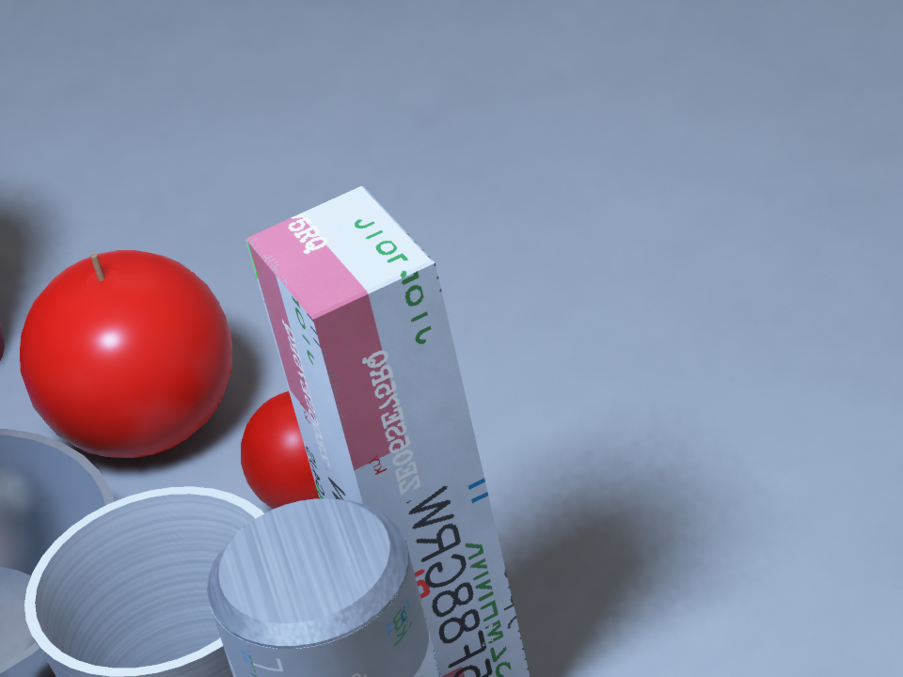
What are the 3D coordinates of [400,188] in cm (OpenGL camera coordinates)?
(-2.0, 5.8, -102.8)

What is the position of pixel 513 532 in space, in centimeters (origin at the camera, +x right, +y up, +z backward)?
(2.0, -6.4, -87.0)

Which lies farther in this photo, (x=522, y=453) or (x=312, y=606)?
(x=522, y=453)

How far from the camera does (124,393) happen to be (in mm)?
889

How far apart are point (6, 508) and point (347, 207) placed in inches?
9.08

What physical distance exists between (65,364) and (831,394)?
0.848ft

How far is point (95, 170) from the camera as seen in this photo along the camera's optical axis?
107.4 cm

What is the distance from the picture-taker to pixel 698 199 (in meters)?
0.989

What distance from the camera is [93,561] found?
76.7 cm

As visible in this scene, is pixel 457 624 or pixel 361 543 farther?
pixel 457 624

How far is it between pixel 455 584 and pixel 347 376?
9.0cm

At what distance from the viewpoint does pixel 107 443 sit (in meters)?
0.903

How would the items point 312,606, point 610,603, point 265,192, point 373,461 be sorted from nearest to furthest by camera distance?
point 312,606 < point 373,461 < point 610,603 < point 265,192

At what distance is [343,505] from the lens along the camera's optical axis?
2.276ft

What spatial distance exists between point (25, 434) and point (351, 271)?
224 mm

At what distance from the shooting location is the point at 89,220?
104.8cm

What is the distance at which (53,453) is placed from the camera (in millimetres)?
879

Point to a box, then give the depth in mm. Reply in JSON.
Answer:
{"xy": [390, 412], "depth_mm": 717}
